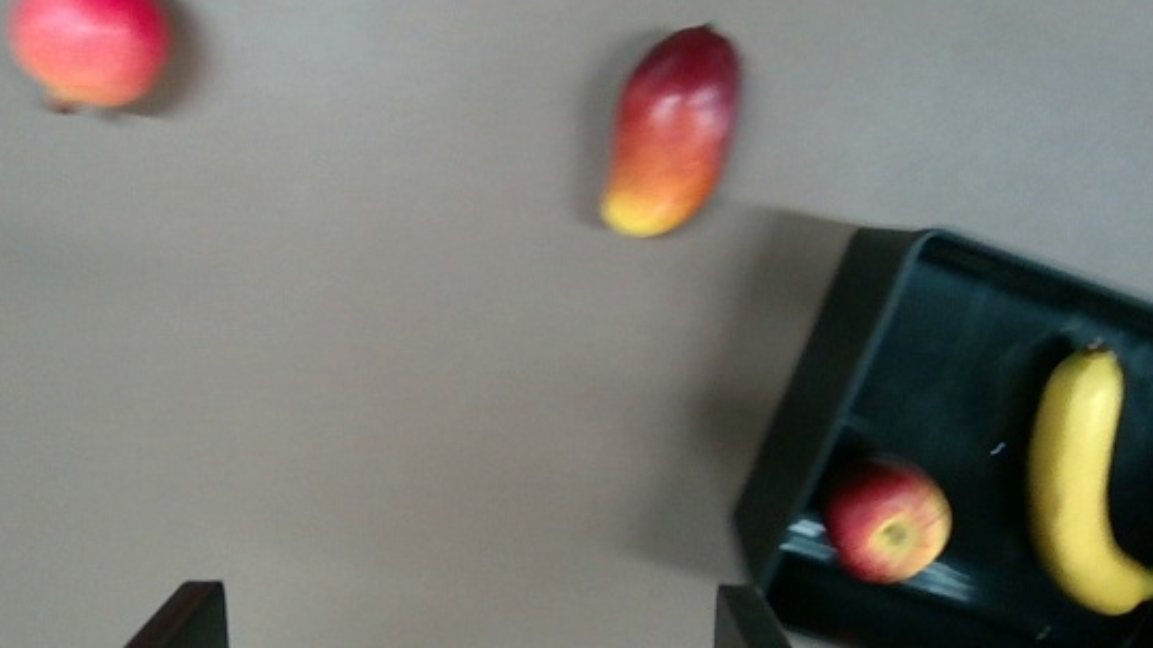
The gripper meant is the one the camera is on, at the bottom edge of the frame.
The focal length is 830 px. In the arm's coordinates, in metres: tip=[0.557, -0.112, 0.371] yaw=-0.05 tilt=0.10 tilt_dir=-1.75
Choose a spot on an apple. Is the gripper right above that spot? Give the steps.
Apple: at (888, 522)
Going straight down, the gripper lands at: (513, 302)
Gap right in the image ≈ 0.222 m
Gap up in the image ≈ -0.124 m
Image right, in the arm's axes = (cos(yaw), sin(yaw)) = (cos(-0.05), sin(-0.05)) = (0.999, -0.050)
Image up, in the arm's axes = (-sin(yaw), cos(yaw)) = (0.050, 0.999)
Move = gap right × image right + gap up × image up = 0.222 × (0.999, -0.050) + (-0.124) × (0.050, 0.999) = (0.216, -0.135) m
Target = tip + move = (0.557, -0.112) + (0.216, -0.135) = (0.773, -0.247) m
Length of the move = √(0.216² + (-0.135)²) = 0.255 m
Lined up (within 0.02 m)? 0.255 ≥ 0.02, so no
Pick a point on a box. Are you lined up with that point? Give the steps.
Box: at (839, 400)
Going straight down, the gripper lands at: (513, 302)
Gap right in the image ≈ 0.180 m
Gap up in the image ≈ -0.041 m
Image right, in the arm's axes = (cos(yaw), sin(yaw)) = (cos(-0.05), sin(-0.05)) = (0.999, -0.050)
Image up, in the arm's axes = (-sin(yaw), cos(yaw)) = (0.050, 0.999)
Move = gap right × image right + gap up × image up = 0.180 × (0.999, -0.050) + (-0.041) × (0.050, 0.999) = (0.178, -0.050) m
Target = tip + move = (0.557, -0.112) + (0.178, -0.050) = (0.735, -0.162) m
Length of the move = √(0.178² + (-0.050)²) = 0.185 m
Lined up (within 0.02 m)? 0.185 ≥ 0.02, so no
